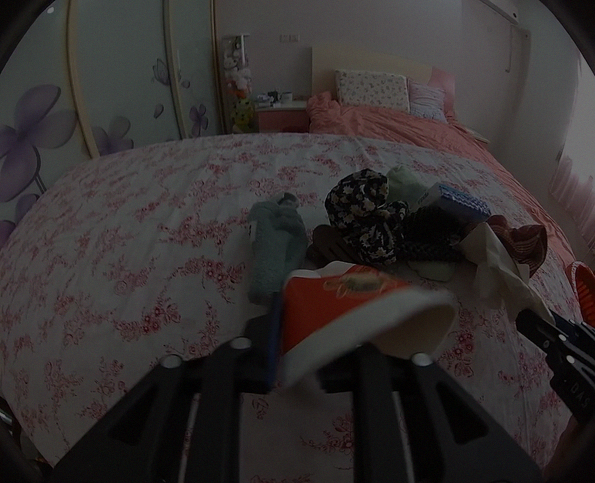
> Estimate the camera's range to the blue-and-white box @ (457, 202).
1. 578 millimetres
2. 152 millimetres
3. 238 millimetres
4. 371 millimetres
2. 152 millimetres
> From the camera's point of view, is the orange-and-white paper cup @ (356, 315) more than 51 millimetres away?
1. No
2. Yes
2. Yes
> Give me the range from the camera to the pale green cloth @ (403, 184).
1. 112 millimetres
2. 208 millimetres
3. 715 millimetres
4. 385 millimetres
2. 208 millimetres
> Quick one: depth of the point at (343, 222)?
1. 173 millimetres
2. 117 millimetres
1. 173 millimetres
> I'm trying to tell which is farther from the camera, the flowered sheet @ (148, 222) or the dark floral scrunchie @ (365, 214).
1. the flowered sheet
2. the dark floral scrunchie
1. the flowered sheet
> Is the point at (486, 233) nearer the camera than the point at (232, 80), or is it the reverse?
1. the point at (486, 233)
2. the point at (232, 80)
1. the point at (486, 233)
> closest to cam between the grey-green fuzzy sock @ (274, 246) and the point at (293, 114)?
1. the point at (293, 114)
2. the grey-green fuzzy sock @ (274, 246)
2. the grey-green fuzzy sock @ (274, 246)
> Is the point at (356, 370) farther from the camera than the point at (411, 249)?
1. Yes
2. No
2. No
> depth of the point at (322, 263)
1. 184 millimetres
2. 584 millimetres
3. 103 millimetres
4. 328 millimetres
1. 184 millimetres
